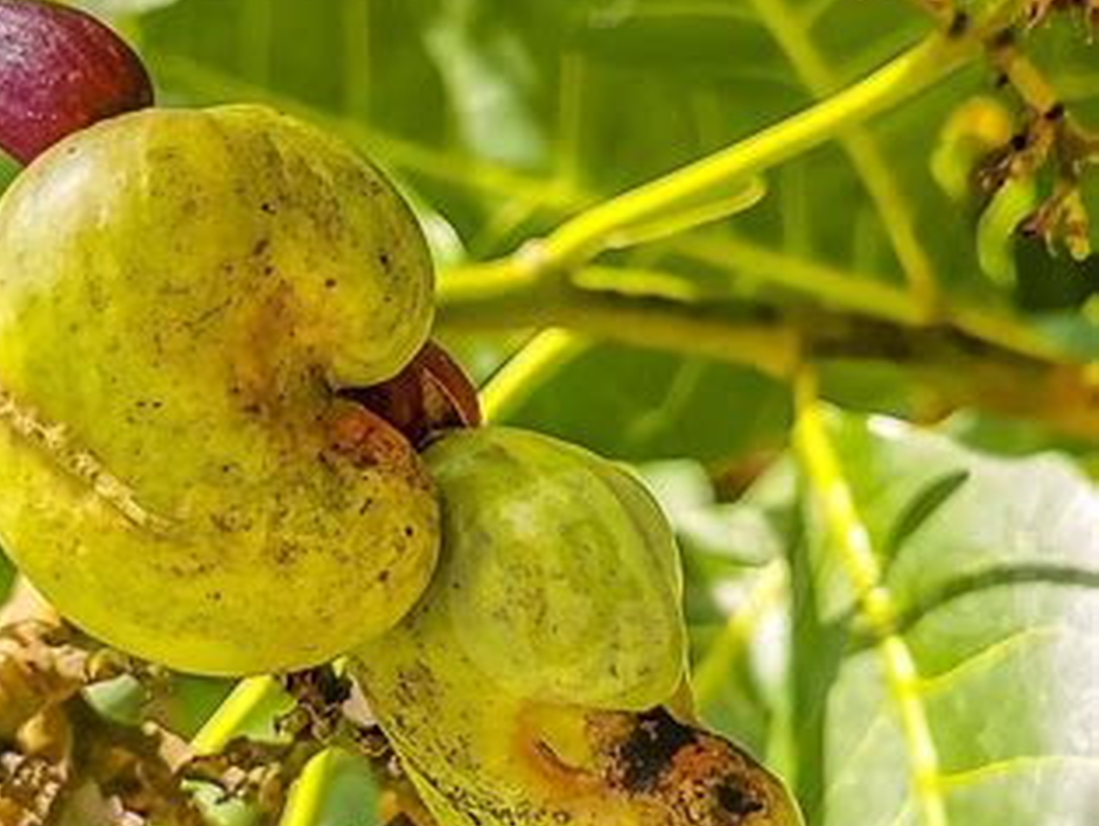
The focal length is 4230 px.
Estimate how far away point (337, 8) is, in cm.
37.6
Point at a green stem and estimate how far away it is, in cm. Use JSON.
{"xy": [705, 180], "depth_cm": 32.5}
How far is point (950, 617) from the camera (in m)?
0.334
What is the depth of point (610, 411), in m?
0.384
